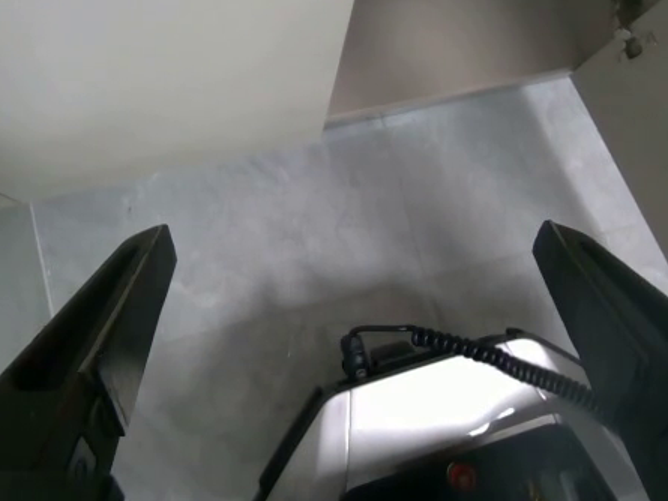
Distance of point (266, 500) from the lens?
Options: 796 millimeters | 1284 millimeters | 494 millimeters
494 millimeters
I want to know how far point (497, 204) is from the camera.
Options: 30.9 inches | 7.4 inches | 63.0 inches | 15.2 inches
30.9 inches
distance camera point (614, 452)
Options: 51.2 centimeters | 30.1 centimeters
51.2 centimeters
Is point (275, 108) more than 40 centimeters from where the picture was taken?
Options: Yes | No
Yes
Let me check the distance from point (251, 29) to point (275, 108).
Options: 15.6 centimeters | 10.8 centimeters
15.6 centimeters
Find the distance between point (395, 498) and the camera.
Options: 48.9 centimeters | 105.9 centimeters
48.9 centimeters
